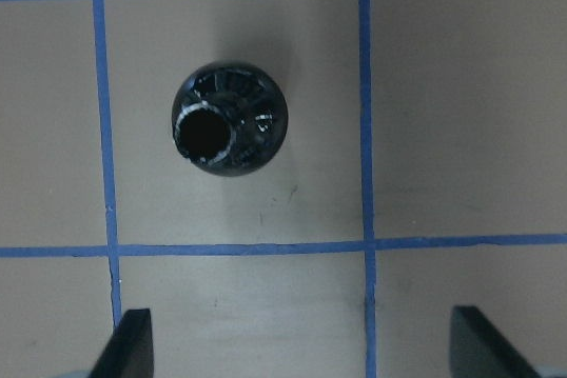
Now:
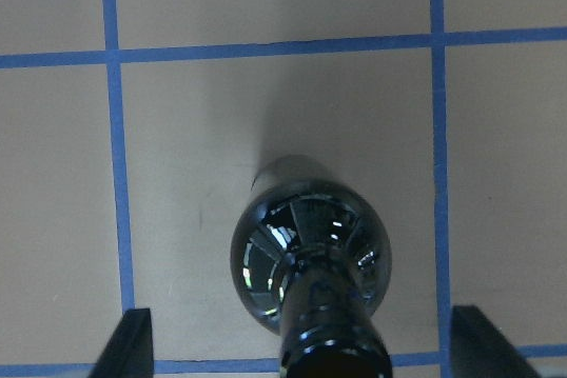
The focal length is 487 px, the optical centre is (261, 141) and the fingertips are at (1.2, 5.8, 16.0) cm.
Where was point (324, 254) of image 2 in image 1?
[231, 100]
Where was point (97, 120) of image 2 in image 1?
[84, 44]
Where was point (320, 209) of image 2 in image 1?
[239, 79]
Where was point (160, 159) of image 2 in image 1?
[137, 76]
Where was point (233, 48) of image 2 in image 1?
out of view
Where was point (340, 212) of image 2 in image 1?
[254, 84]
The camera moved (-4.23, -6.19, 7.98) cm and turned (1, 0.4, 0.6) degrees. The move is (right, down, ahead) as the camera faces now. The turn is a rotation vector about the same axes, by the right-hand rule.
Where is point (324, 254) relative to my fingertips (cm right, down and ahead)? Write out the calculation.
Same point in image 1: (231, 100)
Lens distortion: small
Corrected for the turn = (231, 100) rotated by (-1, -0.4, -0.6) degrees = (227, 109)
Disparity in y = 109 - 254 = -145 px
Pixels from centre = 109 - 141 = -32 px
Depth = (focal length * move down - pixels from centre * move ahead) / disparity = (487 * (-6.19) - (-32) * 7.98) / (-145) = (-3014.53 - (-255.36)) / (-145) = -2759.17 / (-145) = 19.0 cm
Right of the camera = (x - centre x) * depth / focal length = (324 - 261) * 19.0 / 487 = 2.5 cm
Down from the camera = (y - centre y) * depth / focal length = (254 - 141) * 19.0 / 487 = 4.4 cm
Offset = (right, down, depth) - fingertips = (2.5, 4.4, 19.0) - (1.2, 5.8, 16.0) = (1.3, -1.4, 3.0) cm
Would the fingertips close on that exact spot? no
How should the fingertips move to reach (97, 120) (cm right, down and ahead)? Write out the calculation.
Same point in image 1: (84, 44)
Lens distortion: small
Corrected for the turn = (84, 44) rotated by (-1, -0.4, -0.6) degrees = (80, 54)
Disparity in y = 54 - 120 = -66 px
Pixels from centre = 54 - 141 = -87 px
Depth = (focal length * move down - pixels from centre * move ahead) / disparity = (487 * (-6.19) - (-87) * 7.98) / (-66) = (-3014.53 - (-694.26)) / (-66) = -2320.27 / (-66) = 35.2 cm
Right of the camera = (x - centre x) * depth / focal length = (97 - 261) * 35.2 / 487 = -11.9 cm
Down from the camera = (y - centre y) * depth / focal length = (120 - 141) * 35.2 / 487 = -1.5 cm
Offset = (right, down, depth) - fingertips = (-11.9, -1.5, 35.2) - (1.2, 5.8, 16.0) = (-13.1, -7.3, 19.2) cm
Would the fingertips close on that exact spot? no
